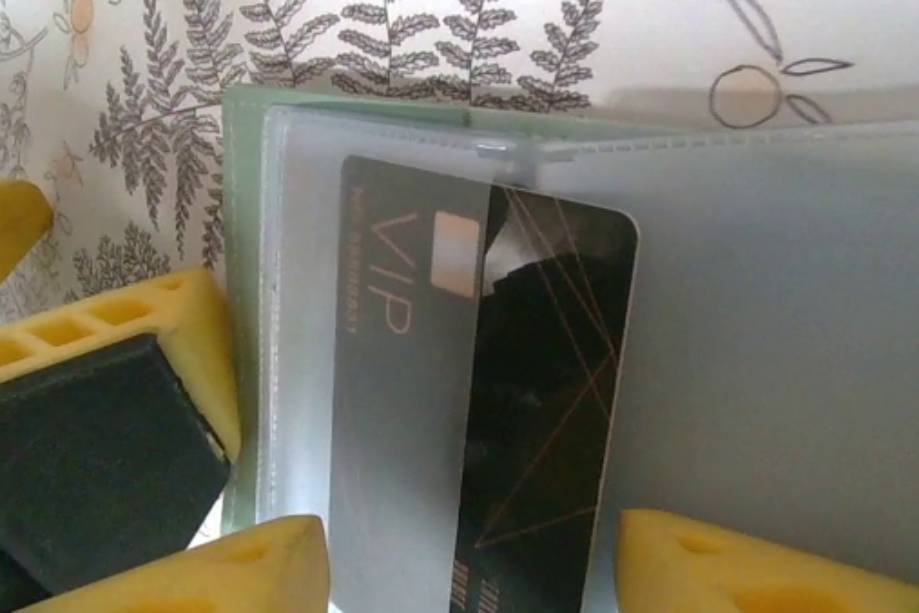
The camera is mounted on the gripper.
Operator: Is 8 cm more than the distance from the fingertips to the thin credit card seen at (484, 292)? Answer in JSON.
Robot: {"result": true}
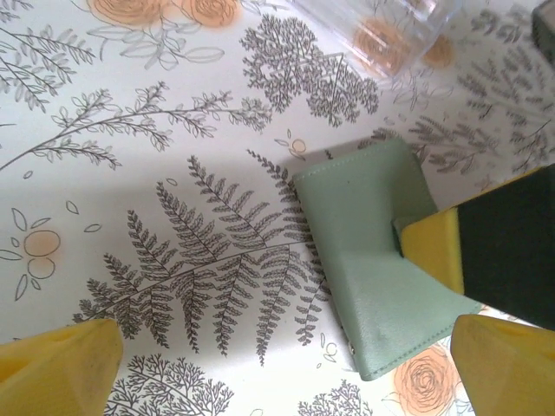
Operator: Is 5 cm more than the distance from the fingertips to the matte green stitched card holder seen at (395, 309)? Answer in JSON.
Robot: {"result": false}
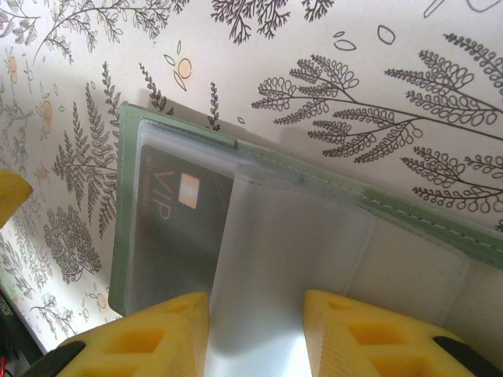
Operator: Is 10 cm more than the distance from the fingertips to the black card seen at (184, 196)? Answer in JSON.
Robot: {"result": true}
